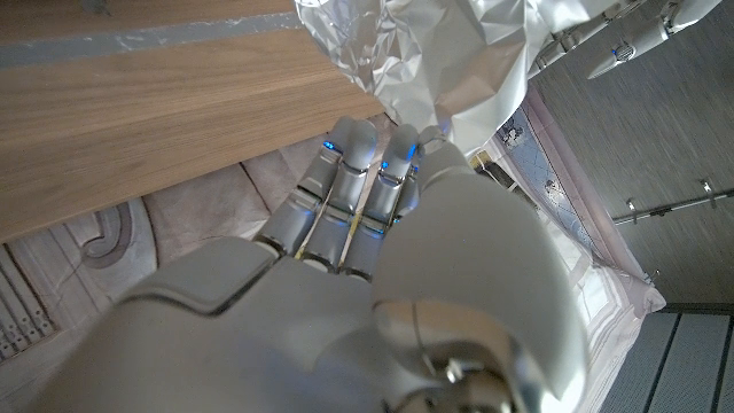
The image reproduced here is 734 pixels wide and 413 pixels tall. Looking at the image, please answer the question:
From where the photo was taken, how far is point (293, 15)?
265 mm

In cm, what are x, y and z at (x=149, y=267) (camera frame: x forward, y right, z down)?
(39.9, -34.7, 7.6)

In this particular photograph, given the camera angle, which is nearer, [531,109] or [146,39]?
[146,39]

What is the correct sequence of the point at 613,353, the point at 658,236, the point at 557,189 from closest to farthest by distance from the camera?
the point at 613,353 → the point at 557,189 → the point at 658,236

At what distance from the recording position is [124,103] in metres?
0.251

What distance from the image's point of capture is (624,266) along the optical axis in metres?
0.832

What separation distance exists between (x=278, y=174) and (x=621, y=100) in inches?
74.50

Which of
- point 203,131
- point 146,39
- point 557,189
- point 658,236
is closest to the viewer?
point 146,39

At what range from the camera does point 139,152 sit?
31.6 centimetres

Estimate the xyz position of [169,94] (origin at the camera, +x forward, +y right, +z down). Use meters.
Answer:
(0.269, -0.213, -0.117)

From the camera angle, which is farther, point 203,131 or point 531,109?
point 531,109

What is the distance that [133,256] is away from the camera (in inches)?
15.56

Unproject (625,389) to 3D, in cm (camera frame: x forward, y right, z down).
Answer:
(131.4, 130.6, 82.8)

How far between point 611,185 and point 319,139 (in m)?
1.919

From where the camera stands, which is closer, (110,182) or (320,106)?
(110,182)

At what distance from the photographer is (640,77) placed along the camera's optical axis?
1.331 m

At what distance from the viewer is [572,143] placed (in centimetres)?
166.1

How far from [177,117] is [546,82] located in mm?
2034

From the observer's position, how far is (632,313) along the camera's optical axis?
2.361ft

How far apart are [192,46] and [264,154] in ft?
0.876

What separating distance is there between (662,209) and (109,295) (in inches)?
90.56

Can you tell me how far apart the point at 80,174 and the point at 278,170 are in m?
0.258

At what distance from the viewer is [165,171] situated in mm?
377
